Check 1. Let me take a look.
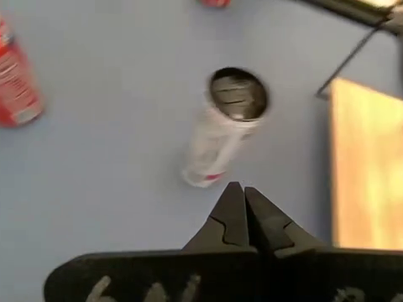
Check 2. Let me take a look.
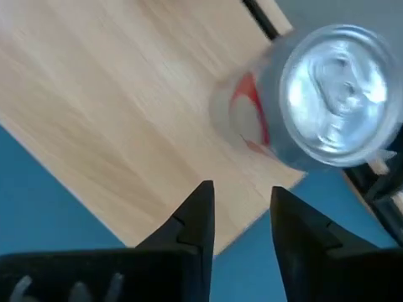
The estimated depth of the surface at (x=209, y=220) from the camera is 86 millimetres.
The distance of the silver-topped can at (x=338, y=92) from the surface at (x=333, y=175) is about 203 millimetres.
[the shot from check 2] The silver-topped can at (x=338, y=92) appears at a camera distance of 110 millimetres.
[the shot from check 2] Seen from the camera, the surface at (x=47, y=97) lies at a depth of 199 millimetres.
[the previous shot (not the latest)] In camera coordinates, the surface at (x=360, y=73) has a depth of 527 millimetres.
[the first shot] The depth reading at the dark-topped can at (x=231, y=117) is 211 millimetres.
